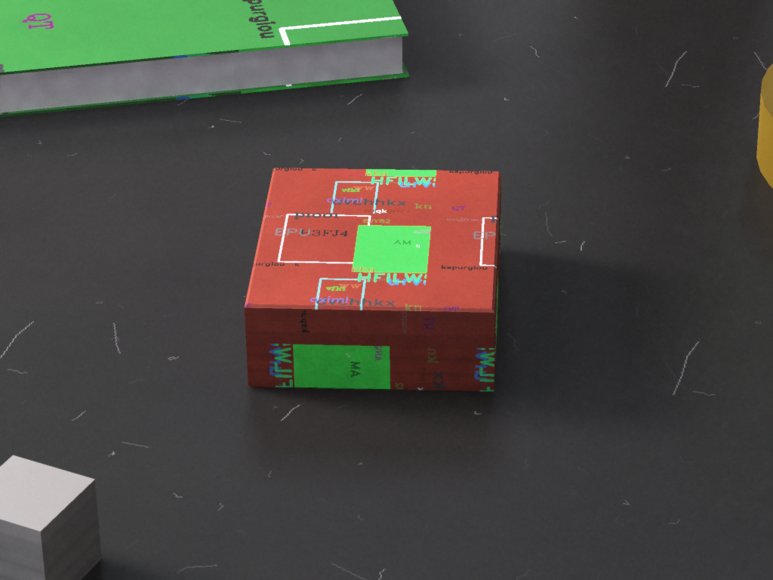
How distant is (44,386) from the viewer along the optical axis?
754 millimetres

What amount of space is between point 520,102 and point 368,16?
6.6cm

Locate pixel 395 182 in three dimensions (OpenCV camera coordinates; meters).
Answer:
(0.003, -0.033, 0.799)

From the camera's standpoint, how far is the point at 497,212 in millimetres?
782

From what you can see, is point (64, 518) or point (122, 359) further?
point (122, 359)

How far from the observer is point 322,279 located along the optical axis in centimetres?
74.9

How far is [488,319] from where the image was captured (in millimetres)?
734

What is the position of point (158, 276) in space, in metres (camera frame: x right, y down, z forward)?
(-0.071, -0.004, 0.807)

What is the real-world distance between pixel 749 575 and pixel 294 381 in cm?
15.1

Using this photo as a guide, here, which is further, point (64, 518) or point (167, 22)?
point (167, 22)

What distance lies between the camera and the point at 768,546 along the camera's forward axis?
0.682 m

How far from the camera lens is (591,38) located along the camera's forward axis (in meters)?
0.952

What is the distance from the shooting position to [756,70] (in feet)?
3.040

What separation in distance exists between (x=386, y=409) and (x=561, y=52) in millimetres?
243

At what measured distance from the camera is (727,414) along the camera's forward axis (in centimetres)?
73.6

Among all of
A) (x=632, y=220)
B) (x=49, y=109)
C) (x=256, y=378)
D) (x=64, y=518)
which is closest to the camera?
(x=64, y=518)

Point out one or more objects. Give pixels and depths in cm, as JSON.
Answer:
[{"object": "box", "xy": [376, 281], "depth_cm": 74.7}]

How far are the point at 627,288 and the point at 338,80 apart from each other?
172mm
